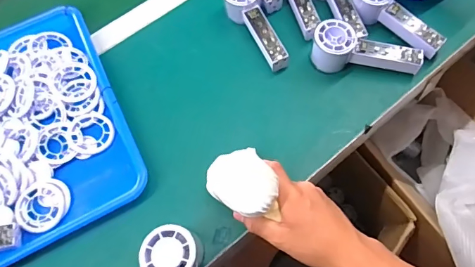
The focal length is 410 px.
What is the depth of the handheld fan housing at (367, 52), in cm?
56.7
